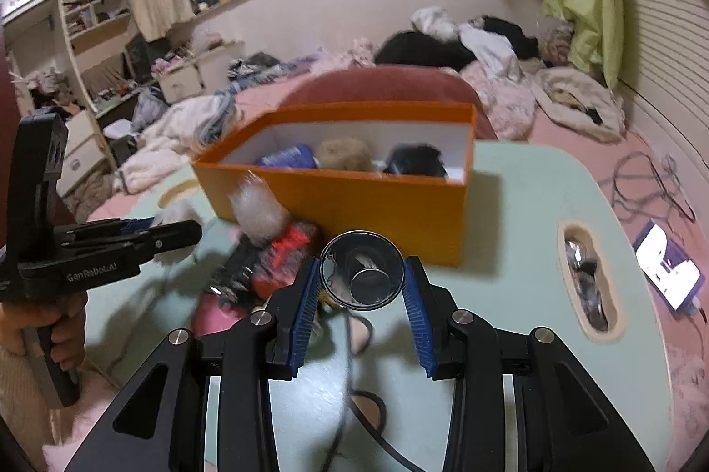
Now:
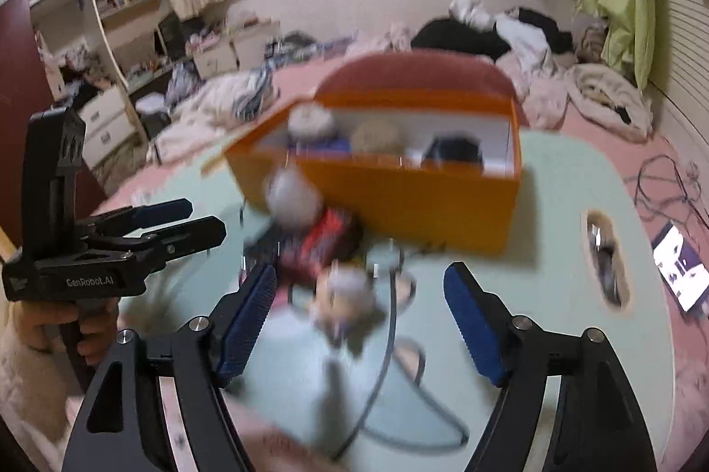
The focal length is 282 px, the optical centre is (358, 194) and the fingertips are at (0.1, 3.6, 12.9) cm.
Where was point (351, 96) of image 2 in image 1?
[315, 110]
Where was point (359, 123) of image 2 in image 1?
[322, 136]
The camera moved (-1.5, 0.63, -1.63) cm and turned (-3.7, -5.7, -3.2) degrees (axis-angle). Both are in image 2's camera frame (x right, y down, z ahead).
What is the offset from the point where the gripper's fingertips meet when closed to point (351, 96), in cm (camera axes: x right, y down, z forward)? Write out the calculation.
Match in image 1: (315, 110)
Lens distortion: too large to triangulate
Estimated depth ≈ 29.0 cm
Right of the camera ≈ -0.7 cm
Down from the camera ≈ -10.6 cm
From the fingertips = (right, down, depth) − fingertips = (-0.7, -10.6, 29.0) − (0.1, 3.6, 12.9) = (-0.8, -14.2, 16.1) cm
Would the fingertips close on that exact spot? no
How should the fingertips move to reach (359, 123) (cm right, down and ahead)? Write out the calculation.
Match in image 1: (322, 136)
Lens distortion: small
Without the rotation = (322, 136) rotated by (3.7, 5.7, 3.2) degrees = (354, 116)
Parallax in y = 116 − 123 = -7 px, too small to triangulate
Estimated depth ≈ 29.8 cm
Right of the camera ≈ 0.1 cm
Down from the camera ≈ -7.7 cm
From the fingertips = (right, down, depth) − fingertips = (0.1, -7.7, 29.8) − (0.1, 3.6, 12.9) = (0.0, -11.3, 16.9) cm
Would the fingertips close on that exact spot? no
